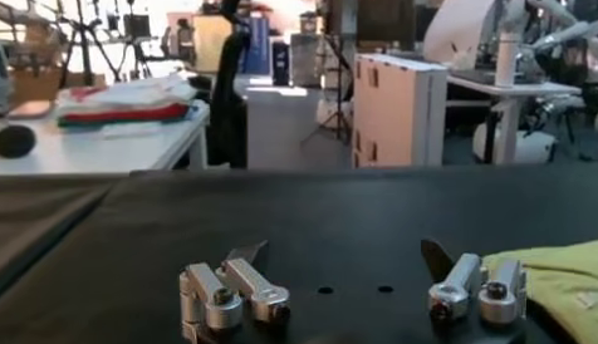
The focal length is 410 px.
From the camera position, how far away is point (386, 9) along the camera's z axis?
7.079 ft

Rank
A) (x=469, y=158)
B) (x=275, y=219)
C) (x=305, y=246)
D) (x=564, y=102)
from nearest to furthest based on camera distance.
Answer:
1. (x=305, y=246)
2. (x=275, y=219)
3. (x=564, y=102)
4. (x=469, y=158)

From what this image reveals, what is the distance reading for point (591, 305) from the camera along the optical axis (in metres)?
0.326

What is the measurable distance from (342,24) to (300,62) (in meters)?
3.339

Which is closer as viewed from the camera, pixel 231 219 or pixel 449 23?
pixel 231 219

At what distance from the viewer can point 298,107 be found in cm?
494.2

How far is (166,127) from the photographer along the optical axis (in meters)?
0.965

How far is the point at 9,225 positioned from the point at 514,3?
3040 millimetres

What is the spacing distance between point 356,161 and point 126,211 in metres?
1.561

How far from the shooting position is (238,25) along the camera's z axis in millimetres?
1858

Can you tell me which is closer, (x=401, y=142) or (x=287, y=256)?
(x=287, y=256)

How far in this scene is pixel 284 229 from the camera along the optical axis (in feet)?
1.636

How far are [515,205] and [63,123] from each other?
89.9cm

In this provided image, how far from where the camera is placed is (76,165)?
2.394 ft

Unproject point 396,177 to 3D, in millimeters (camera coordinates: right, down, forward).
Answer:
(153, 9, 639)

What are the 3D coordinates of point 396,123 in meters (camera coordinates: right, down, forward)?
(0.349, -0.173, 1.450)

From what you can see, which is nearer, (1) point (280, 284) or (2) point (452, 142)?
(1) point (280, 284)

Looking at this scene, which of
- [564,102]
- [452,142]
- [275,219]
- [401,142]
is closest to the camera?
[275,219]

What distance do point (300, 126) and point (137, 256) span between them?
3.749m

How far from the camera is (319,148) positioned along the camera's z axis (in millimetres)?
3487

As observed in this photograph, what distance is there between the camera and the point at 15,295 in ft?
1.285

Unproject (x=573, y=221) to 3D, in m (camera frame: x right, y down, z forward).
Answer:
(0.349, 0.063, 0.500)

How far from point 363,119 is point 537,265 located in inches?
57.79
